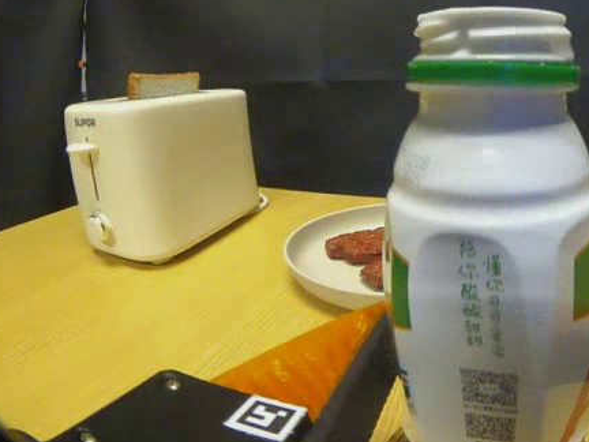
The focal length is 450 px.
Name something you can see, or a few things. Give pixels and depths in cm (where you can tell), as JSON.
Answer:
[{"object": "worktop", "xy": [82, 311]}, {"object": "bottle", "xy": [495, 263], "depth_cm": 8.1}, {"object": "toaster", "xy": [161, 171], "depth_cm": 37.5}]

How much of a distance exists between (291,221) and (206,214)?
88mm

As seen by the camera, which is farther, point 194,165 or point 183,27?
point 183,27

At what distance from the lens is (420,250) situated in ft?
0.30

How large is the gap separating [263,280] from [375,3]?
471 millimetres

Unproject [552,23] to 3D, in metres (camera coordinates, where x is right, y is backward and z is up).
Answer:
(0.050, -0.071, 0.046)

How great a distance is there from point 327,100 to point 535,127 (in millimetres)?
592

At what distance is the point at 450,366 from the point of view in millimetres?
99

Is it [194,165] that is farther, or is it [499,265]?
[194,165]

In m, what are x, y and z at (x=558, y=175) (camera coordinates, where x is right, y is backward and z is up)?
(0.051, -0.076, 0.009)

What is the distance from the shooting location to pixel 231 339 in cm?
30.2

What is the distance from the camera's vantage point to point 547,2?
47.0 cm

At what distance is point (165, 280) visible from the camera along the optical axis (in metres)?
0.37

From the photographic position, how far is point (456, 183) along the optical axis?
0.08 meters

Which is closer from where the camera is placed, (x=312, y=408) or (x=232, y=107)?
(x=312, y=408)

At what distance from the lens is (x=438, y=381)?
0.343ft

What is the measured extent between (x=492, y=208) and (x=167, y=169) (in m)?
0.34

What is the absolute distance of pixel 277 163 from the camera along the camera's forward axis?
27.84 inches
